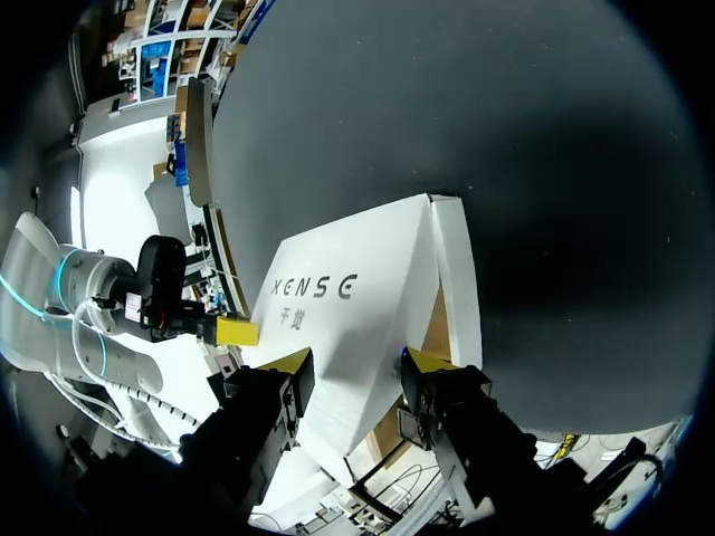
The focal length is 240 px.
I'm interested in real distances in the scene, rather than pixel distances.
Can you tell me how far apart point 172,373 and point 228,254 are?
263.0 cm

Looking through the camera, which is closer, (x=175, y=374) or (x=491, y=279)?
(x=491, y=279)

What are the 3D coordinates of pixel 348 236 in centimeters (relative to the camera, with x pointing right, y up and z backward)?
(-0.9, 2.5, -17.6)

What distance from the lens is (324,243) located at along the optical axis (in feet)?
0.647

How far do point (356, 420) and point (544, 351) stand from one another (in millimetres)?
137

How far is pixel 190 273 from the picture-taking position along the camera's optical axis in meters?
1.112

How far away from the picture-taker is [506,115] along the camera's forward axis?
0.103 metres

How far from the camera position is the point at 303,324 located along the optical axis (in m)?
0.176

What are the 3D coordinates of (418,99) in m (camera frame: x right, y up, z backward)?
(0.044, 0.128, -0.141)

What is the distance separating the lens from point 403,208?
141 millimetres

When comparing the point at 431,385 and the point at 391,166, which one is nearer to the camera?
the point at 431,385

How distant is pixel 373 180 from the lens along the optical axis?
19.8 cm

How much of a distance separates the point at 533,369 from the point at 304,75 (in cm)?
38.8

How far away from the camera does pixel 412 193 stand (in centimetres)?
17.4

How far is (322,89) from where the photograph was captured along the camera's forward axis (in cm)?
20.5

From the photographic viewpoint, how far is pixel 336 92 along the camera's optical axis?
0.631 feet

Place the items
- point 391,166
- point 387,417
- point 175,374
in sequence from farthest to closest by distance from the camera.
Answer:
1. point 175,374
2. point 387,417
3. point 391,166

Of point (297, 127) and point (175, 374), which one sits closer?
point (297, 127)

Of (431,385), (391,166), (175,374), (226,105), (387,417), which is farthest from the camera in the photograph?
(175,374)

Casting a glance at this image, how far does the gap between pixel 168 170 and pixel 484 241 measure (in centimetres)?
255.3

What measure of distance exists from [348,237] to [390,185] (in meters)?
0.058

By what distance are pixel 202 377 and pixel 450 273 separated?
3.675 meters

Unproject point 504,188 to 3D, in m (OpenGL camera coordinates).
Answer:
(0.091, 0.051, -0.123)
